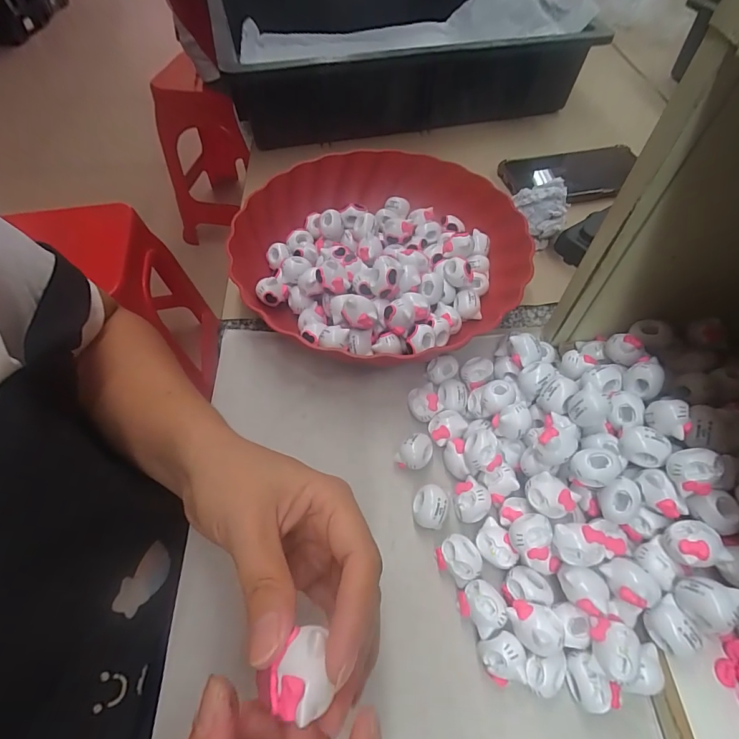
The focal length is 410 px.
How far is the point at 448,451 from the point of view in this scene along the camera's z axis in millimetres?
275

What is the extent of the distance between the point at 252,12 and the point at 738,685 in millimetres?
847

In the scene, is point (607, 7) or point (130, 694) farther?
point (607, 7)

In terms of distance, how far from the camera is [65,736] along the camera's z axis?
19.0 cm

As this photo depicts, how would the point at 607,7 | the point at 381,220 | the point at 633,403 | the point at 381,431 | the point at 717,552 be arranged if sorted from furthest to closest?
the point at 607,7 → the point at 381,220 → the point at 381,431 → the point at 633,403 → the point at 717,552

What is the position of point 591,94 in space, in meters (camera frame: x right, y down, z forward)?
(0.279, -0.345, 0.504)

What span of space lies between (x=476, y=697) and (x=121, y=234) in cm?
98.7

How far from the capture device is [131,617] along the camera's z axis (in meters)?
0.233

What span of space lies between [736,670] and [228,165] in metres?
1.843

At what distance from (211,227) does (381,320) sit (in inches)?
51.03

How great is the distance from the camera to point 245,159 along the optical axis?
160.6 cm

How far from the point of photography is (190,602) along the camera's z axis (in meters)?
0.232

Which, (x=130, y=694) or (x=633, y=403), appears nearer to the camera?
(x=130, y=694)

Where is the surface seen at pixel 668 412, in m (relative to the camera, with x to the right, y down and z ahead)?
(0.168, 0.024, 0.230)

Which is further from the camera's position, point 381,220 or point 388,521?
point 381,220

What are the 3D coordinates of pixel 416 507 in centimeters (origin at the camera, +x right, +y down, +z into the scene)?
(3.0, 8.6, 26.0)

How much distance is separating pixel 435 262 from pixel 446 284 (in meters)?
0.030

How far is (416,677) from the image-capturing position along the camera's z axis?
224mm

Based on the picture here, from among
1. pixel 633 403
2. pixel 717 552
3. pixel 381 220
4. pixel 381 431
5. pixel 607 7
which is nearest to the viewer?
pixel 717 552

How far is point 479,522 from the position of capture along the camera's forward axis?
0.851ft

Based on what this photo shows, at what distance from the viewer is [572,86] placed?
0.500 m

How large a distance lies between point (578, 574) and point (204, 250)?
1603 millimetres

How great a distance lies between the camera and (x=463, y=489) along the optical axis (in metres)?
0.258
